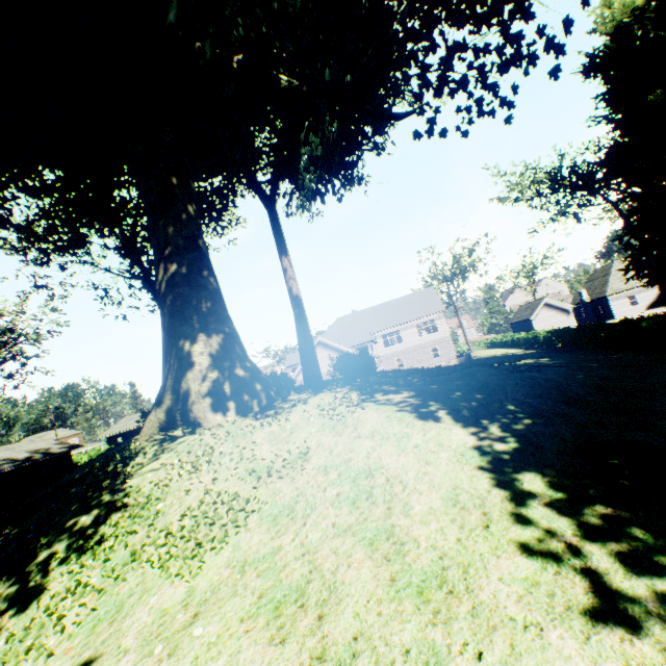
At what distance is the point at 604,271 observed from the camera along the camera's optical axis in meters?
51.3

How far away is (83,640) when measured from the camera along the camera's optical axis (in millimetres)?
3926

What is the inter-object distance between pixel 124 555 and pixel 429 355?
43.9 m

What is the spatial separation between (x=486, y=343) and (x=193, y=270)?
63609 millimetres

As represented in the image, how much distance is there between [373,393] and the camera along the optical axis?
9.21 meters

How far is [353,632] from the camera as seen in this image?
3.00m

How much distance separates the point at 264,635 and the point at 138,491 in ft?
16.4

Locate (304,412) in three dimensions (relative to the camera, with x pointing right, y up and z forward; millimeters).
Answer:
(-759, -2110, 8828)

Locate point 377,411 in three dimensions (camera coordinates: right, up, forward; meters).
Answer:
(1.05, -1.87, 7.93)

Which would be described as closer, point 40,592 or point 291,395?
point 40,592

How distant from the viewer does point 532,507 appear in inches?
162

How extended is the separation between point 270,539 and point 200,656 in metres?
1.54

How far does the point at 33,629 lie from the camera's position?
170 inches

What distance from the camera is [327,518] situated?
478cm

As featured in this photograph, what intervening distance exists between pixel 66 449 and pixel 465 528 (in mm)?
41420

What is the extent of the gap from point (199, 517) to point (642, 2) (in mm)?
36005

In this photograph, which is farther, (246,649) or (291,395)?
(291,395)

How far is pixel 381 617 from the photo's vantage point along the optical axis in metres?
3.09

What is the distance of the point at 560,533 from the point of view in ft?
11.7

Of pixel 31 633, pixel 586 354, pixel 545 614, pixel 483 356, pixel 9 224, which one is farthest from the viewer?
pixel 483 356

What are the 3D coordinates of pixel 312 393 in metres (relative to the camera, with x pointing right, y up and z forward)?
(-0.67, -2.01, 11.01)

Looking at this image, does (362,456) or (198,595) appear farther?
(362,456)

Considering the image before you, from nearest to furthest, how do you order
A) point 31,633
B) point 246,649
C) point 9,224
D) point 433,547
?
point 246,649 → point 433,547 → point 31,633 → point 9,224
